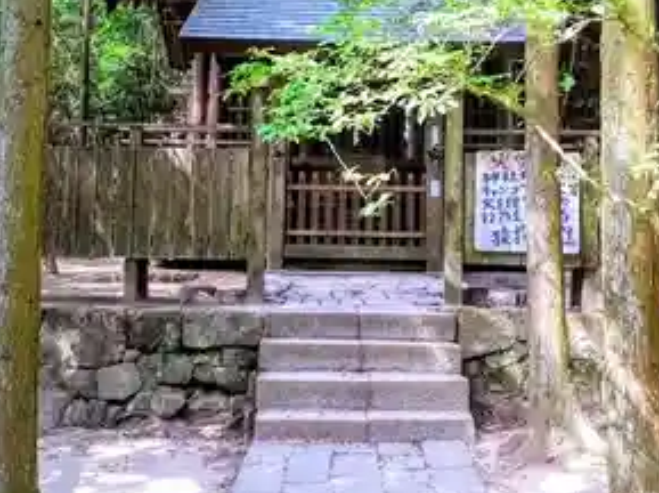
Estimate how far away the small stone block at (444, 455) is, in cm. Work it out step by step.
Edges: (424, 455), (472, 454)
True size ≈ 31.2 cm
Apparent size = √((472 - 424)² + (455 - 454)²) = 48 px
Focal length ≈ 860 px
Depth = focal length · true size / apparent size = 860 · 31.2 / 48 = 559.0 cm
